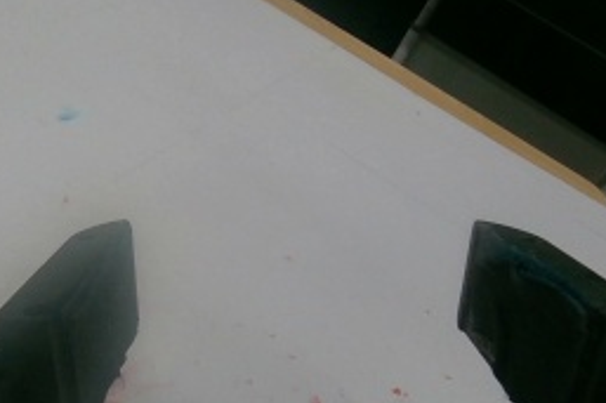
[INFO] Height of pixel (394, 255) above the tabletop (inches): 0
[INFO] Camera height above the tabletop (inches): 6
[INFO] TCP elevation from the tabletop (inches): 3
